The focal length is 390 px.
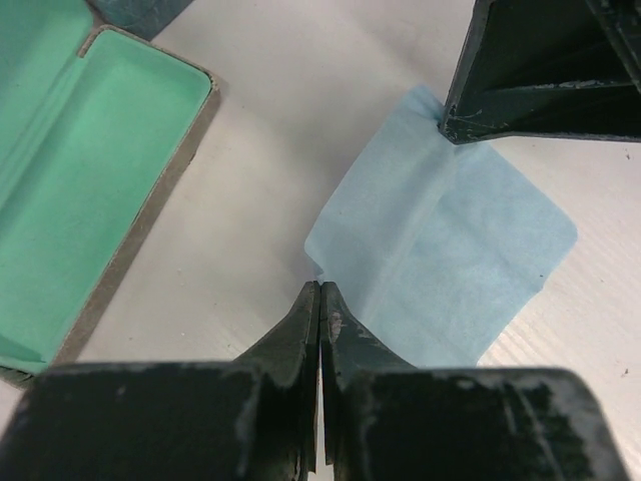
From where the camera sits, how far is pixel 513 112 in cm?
13.8

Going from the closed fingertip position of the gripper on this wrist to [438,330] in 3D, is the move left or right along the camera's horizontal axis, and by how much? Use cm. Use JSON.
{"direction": "right", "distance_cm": 5.5}

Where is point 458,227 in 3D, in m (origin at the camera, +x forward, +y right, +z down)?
(0.189, 0.064, -0.006)

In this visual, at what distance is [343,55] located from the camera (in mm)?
201

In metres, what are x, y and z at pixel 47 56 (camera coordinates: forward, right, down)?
(0.170, -0.123, -0.080)

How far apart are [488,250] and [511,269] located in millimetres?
14

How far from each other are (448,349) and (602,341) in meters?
0.074

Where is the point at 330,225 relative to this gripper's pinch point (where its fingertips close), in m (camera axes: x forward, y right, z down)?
(0.029, 0.004, -0.025)

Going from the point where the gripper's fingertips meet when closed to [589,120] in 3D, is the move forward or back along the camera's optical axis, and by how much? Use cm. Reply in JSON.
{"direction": "back", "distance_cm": 2.8}

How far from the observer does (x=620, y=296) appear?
186 millimetres

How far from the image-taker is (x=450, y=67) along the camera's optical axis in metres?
0.200

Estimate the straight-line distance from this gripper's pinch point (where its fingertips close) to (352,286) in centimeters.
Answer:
3.2

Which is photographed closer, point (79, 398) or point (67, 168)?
point (79, 398)

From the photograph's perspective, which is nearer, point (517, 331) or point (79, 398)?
point (79, 398)

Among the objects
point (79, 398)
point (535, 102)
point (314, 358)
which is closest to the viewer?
point (79, 398)

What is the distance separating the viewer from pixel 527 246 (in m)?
0.188

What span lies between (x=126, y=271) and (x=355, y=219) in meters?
0.112

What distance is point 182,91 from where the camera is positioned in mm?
192

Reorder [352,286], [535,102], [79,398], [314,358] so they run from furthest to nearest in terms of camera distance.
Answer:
1. [352,286]
2. [535,102]
3. [314,358]
4. [79,398]

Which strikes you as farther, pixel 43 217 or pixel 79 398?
pixel 43 217

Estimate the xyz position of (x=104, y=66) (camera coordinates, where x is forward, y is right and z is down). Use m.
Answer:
(0.191, -0.110, -0.086)

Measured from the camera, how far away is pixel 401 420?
3.1cm

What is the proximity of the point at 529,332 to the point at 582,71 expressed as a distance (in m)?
0.120

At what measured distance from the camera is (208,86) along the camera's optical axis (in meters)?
0.183

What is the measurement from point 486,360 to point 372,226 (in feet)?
0.269

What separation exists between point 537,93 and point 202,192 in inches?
5.78

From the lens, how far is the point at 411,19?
0.204 metres
